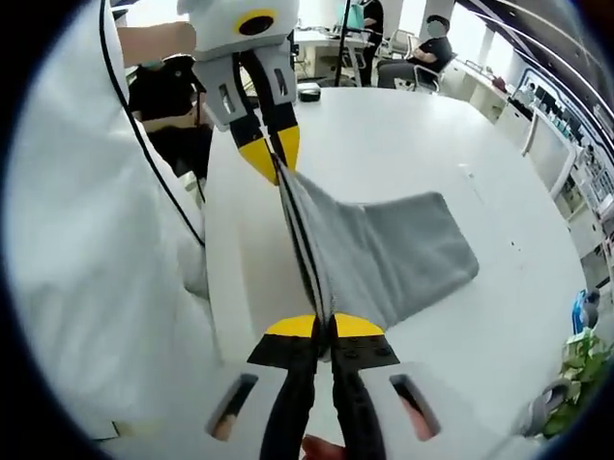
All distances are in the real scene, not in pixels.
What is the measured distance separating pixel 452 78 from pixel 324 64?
73.86 inches

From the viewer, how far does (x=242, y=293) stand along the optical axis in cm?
26.2

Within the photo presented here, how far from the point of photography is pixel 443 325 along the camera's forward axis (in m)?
0.224

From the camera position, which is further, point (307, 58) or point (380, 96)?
point (307, 58)

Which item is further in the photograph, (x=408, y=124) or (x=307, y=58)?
(x=307, y=58)

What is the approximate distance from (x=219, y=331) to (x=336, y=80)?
7.080ft

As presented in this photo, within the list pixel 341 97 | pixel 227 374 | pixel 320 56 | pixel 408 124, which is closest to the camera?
pixel 227 374

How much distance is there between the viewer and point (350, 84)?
208.8 cm

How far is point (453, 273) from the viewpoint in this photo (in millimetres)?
257

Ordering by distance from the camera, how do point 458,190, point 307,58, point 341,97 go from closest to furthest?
point 458,190, point 341,97, point 307,58

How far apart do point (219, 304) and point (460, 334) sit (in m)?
0.359

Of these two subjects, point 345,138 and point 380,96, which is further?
point 380,96

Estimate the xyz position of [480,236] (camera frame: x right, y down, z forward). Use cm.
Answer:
(33.8, 1.5, 29.6)

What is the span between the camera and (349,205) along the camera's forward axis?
303 mm

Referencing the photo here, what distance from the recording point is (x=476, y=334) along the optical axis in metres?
0.209

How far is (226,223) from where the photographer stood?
31.7 cm

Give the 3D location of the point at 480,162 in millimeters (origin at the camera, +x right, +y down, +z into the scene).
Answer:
(498, -192, 410)

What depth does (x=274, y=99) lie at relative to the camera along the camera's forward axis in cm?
14.5

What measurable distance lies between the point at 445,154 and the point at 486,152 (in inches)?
9.72

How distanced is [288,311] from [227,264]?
0.113 meters

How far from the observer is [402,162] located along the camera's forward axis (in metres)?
0.387

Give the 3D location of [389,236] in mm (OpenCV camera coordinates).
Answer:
(124, 10, 292)

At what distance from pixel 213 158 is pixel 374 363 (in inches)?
18.11
